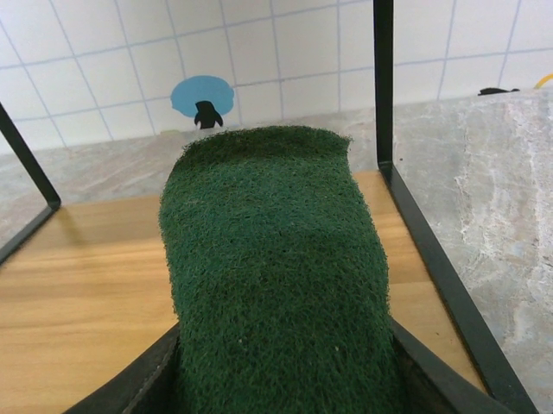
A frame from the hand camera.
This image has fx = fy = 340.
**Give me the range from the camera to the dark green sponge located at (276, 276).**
~7.7 centimeters

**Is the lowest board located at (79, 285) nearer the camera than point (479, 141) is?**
yes

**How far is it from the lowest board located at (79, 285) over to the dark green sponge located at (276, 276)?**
~17.6 centimeters

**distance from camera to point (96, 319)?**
~17.7 centimeters

